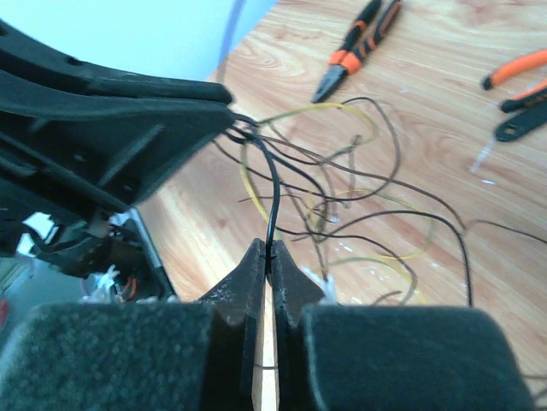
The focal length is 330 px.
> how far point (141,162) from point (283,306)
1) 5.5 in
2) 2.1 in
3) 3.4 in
1) 5.5 in
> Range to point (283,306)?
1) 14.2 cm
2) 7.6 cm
2) 7.6 cm
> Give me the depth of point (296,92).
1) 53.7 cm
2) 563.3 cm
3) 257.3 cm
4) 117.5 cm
1) 53.7 cm
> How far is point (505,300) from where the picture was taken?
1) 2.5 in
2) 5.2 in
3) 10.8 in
3) 10.8 in
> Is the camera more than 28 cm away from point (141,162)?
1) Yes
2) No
2) No
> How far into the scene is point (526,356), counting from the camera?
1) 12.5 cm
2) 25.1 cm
2) 25.1 cm
